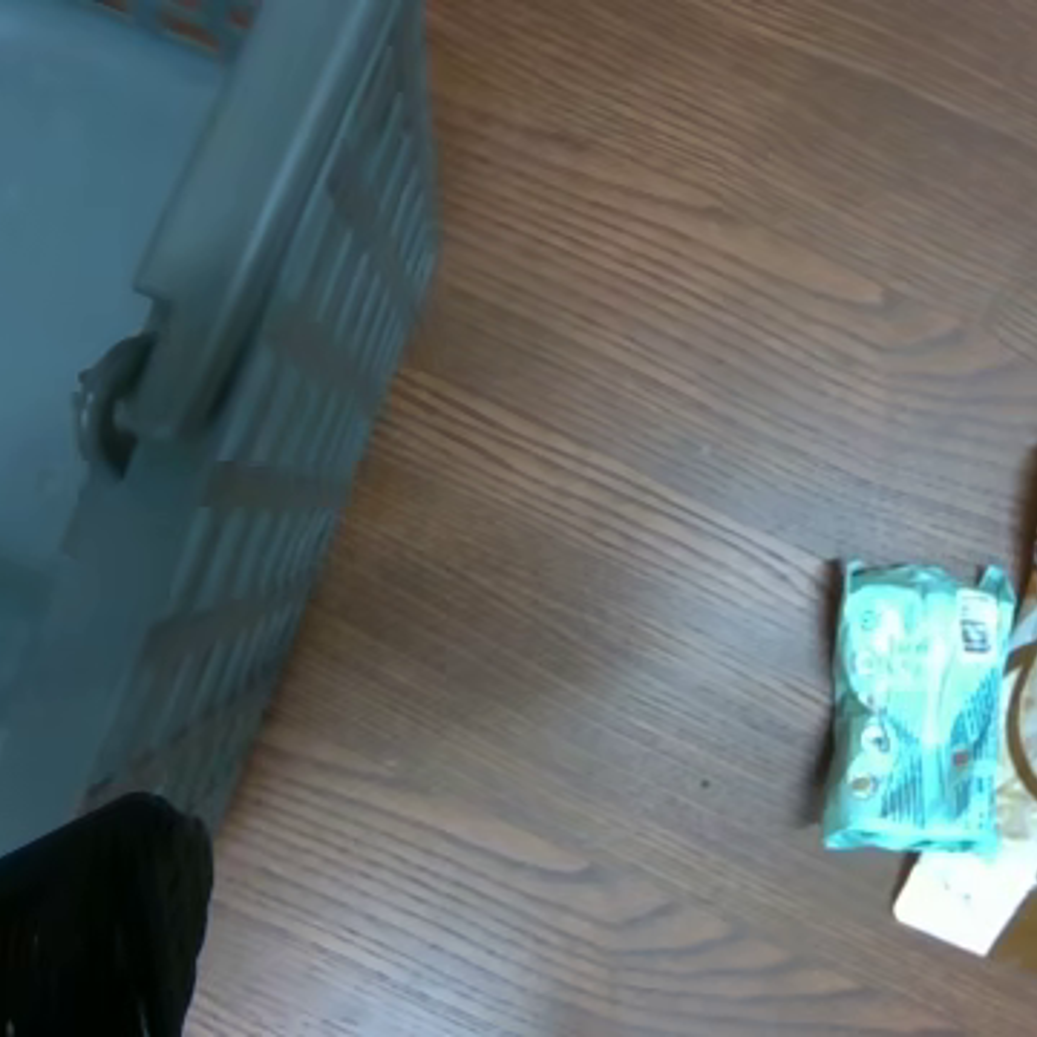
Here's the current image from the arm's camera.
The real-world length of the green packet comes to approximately 4.6 in.
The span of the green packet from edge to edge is 2.7 in.
